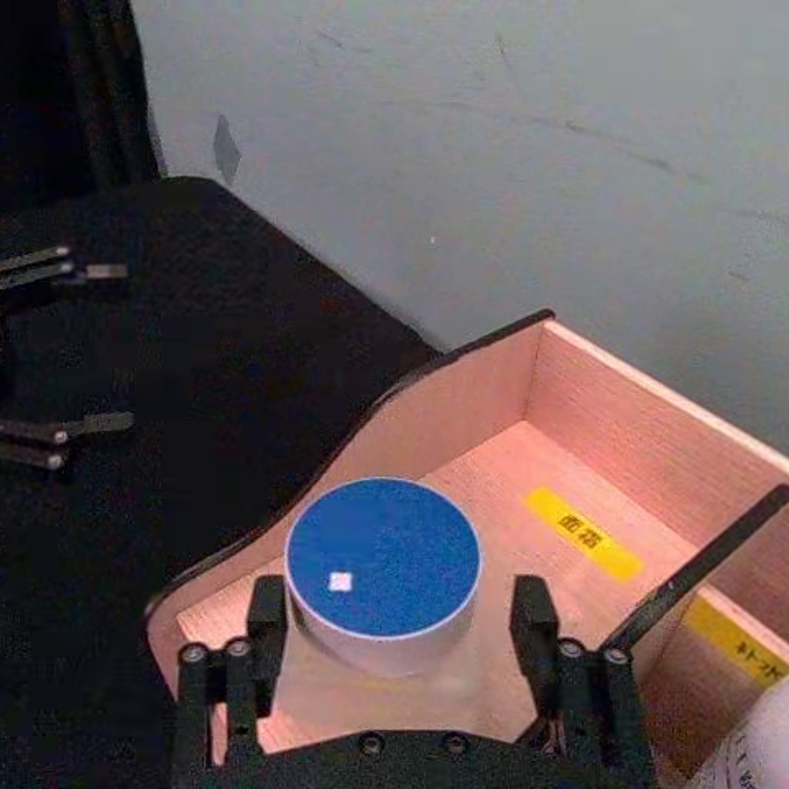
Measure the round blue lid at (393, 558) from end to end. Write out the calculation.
Real size ≈ 4.6 cm
Edges: (285, 558), (479, 558)
Size in pixels = 479 − 285 = 194 px
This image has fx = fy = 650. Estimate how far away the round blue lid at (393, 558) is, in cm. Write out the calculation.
Distance = focal length × real size ÷ size in pixels = 650 × 4.6 ÷ 194 = 15.4 cm
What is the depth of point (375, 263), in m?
0.527
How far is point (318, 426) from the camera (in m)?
0.422
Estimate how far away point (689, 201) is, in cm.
28.4
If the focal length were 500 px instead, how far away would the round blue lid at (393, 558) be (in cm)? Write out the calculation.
Distance = focal length × real size ÷ size in pixels = 500 × 4.6 ÷ 194 = 11.9 cm
